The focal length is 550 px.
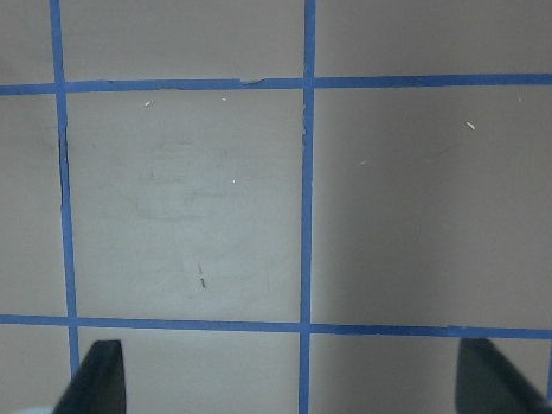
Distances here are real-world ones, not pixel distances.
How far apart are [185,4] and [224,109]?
10.3 cm

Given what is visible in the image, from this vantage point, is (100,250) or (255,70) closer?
(255,70)

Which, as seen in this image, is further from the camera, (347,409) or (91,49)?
(347,409)

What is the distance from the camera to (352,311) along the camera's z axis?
1.798 feet

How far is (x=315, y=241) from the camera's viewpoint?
539 mm

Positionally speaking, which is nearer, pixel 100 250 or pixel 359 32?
pixel 359 32

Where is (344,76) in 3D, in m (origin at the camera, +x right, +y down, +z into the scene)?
(0.062, -0.120, 0.514)

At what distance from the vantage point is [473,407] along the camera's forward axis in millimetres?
135

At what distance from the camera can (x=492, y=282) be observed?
1.760 feet

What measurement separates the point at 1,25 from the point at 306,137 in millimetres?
312

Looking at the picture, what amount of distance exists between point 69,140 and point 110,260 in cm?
12.6

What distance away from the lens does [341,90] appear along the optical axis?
0.516 meters

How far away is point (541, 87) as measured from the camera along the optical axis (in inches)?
19.95

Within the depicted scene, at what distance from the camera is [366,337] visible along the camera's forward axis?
1.809ft

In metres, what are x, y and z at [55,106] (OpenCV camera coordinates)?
(-0.216, -0.098, 0.533)

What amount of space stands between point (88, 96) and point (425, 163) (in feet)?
1.074

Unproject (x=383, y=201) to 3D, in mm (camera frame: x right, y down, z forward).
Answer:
(101, -6, 530)

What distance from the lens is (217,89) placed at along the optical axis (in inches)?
20.56

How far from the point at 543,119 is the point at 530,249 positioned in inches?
4.74

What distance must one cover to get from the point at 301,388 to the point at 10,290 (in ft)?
1.045

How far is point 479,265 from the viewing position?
535 mm
